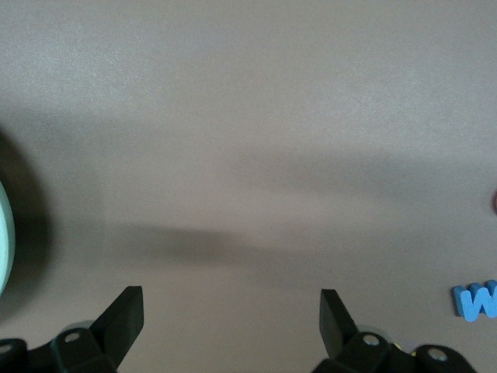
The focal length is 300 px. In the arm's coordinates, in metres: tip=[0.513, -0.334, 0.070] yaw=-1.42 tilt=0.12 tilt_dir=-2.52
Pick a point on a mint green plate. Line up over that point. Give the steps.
Mint green plate: at (8, 238)
Going straight down, the gripper lands at: (232, 249)
Error right in the image ≈ -0.147 m
Error up in the image ≈ 0.026 m
Image right, in the arm's axes = (cos(yaw), sin(yaw)) = (cos(-1.42), sin(-1.42)) = (0.150, -0.989)
Image up, in the arm's axes = (-sin(yaw), cos(yaw)) = (0.989, 0.150)
Move = error right × image right + error up × image up = -0.147 × (0.150, -0.989) + 0.026 × (0.989, 0.150) = (0.004, 0.149) m
Goal = tip + move = (0.513, -0.334) + (0.004, 0.149) = (0.517, -0.185) m
Distance to move = √(0.004² + 0.149²) = 0.149 m
Lined up to begin with (within 0.02 m)? 0.149 ≥ 0.02, so no
